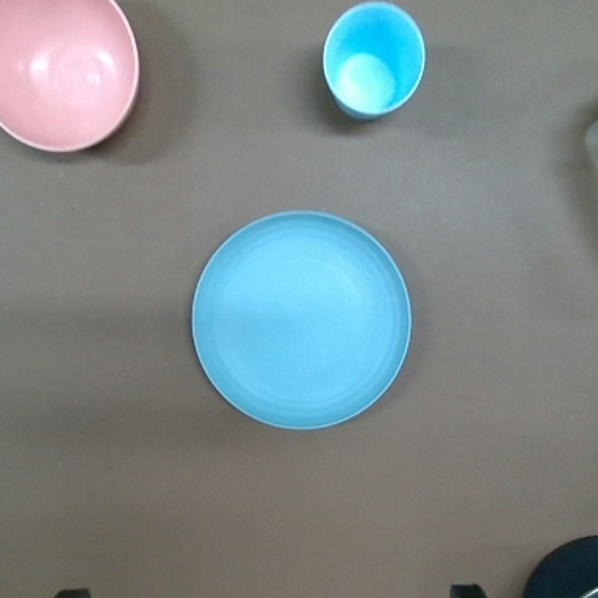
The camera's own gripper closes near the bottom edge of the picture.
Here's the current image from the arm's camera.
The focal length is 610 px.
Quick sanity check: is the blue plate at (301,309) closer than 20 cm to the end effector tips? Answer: nope
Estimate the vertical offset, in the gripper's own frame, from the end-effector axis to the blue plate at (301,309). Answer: 7.2 cm up
